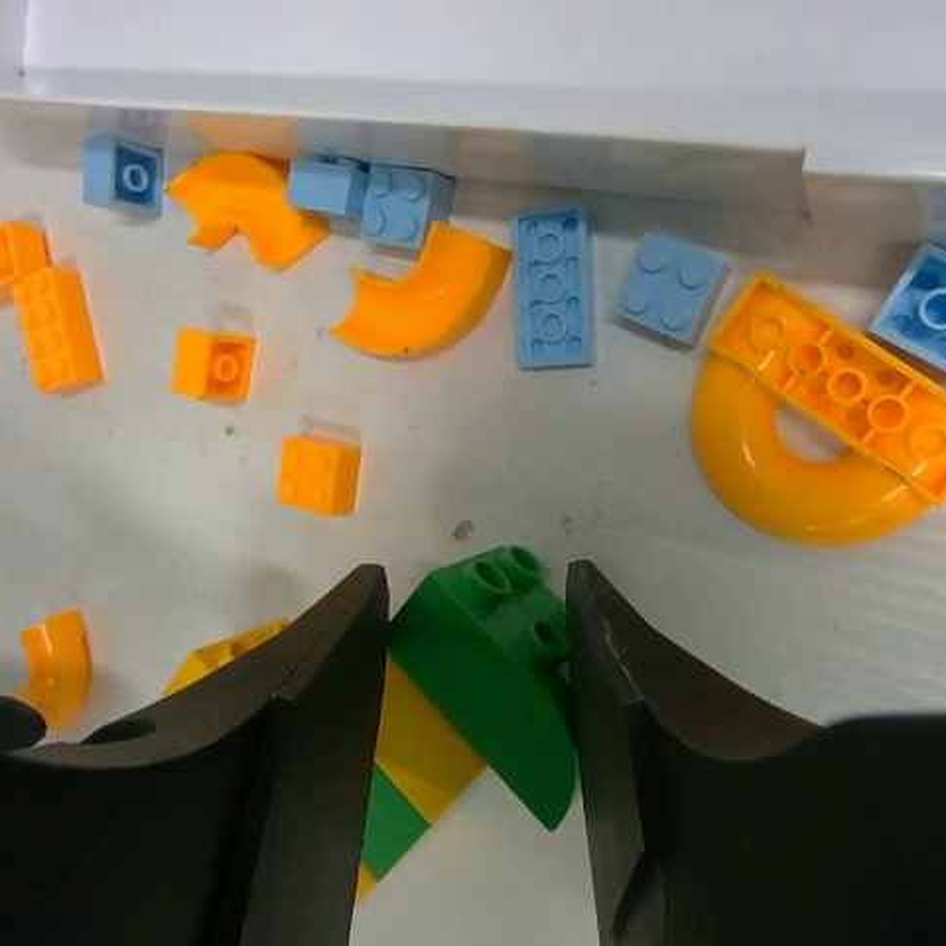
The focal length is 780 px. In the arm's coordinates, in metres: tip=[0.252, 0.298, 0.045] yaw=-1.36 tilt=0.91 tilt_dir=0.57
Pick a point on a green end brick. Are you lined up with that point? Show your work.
Green end brick: pixel (477, 635)
Going straight down, the gripper lands at: (478, 579)
Offset right in the image: about 0.007 m
Offset up in the image: about -0.008 m
Image right, in the arm's axes = (cos(yaw), sin(yaw)) = (cos(-1.36), sin(-1.36)) = (0.209, -0.978)
Image up, in the arm's axes = (-sin(yaw), cos(yaw)) = (0.978, 0.209)
Move = offset right * image right + offset up * image up = 0.007 * (0.209, -0.978) + (-0.008) * (0.978, 0.209) = (-0.006, -0.009) m
Target = tip + move = (0.252, 0.298) + (-0.006, -0.009) = (0.246, 0.289) m
Distance to move = sqrt((-0.006)^2 + (-0.009)^2) = 0.011 m
Lined up (within 0.02 m)? 0.011 < 0.02, so yes
